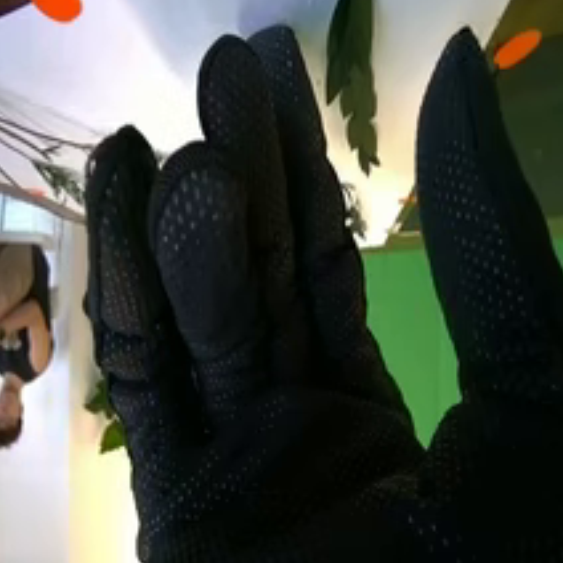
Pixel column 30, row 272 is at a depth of 2131 mm.
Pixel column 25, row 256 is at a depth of 2112 mm.
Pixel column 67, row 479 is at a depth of 2470 mm.
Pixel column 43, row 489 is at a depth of 2462 mm.
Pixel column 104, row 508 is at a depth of 2751 mm.
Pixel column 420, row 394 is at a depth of 820 mm.
